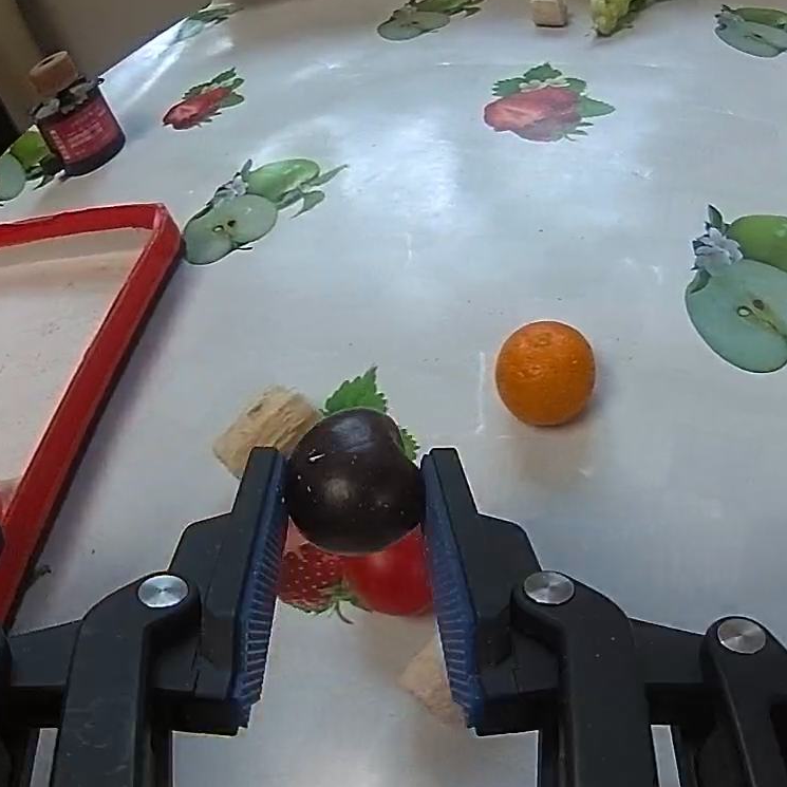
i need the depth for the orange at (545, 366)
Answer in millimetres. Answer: 200 mm
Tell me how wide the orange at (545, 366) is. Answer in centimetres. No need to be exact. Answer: 3 cm
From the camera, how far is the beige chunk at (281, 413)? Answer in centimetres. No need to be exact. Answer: 22 cm
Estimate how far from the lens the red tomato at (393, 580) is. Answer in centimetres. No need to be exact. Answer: 17 cm
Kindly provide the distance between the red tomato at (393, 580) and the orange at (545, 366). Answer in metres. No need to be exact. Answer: 0.08 m
